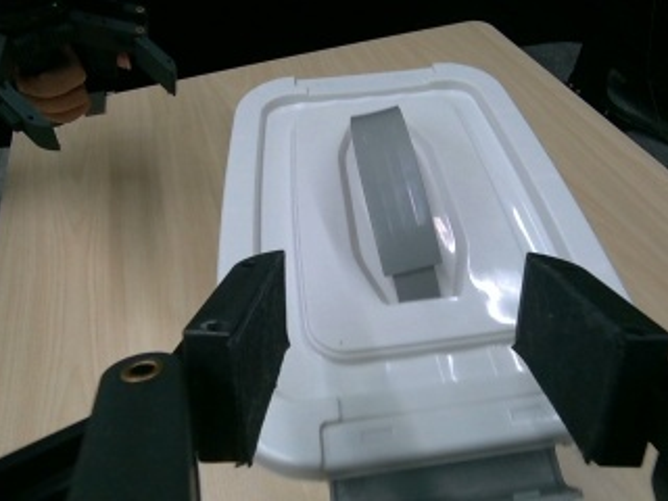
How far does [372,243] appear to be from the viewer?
0.204 metres

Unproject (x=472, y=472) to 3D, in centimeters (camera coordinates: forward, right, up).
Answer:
(16.8, 5.2, -8.4)

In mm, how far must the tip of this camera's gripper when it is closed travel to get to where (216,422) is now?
55

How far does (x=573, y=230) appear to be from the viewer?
0.661 ft

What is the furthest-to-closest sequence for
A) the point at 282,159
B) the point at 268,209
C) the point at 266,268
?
the point at 282,159, the point at 268,209, the point at 266,268

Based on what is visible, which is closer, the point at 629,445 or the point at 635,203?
the point at 629,445

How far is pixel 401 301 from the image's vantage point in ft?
0.607

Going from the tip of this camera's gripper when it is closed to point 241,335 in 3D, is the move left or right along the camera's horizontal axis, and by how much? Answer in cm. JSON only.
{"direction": "left", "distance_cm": 2.9}

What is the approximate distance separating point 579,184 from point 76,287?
444 mm

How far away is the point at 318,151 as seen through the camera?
0.253 metres

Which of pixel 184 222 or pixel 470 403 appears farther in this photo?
pixel 184 222

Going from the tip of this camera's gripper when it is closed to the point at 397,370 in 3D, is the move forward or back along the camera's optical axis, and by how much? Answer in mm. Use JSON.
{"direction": "forward", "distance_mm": 60}

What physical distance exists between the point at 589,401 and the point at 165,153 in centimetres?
47.1

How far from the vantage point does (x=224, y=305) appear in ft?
0.254

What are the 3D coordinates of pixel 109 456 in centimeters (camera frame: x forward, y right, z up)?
(5.2, -2.5, -2.3)

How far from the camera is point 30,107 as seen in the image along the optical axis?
0.942ft

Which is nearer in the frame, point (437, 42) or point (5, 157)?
point (437, 42)

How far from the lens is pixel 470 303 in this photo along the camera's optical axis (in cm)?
18.2

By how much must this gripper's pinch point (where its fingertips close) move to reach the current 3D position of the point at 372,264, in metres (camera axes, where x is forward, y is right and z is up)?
(0.087, 0.002, 0.001)

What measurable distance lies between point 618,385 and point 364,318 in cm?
11.7

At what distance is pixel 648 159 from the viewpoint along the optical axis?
0.426 metres

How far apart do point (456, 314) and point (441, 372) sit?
0.024m

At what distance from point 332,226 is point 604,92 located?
1.686m

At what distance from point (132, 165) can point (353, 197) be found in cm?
32.5

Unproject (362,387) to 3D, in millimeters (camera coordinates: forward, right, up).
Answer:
(168, 11, -51)

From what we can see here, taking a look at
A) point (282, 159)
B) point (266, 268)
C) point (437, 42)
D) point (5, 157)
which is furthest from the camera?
point (5, 157)

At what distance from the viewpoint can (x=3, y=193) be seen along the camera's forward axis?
44.9 cm
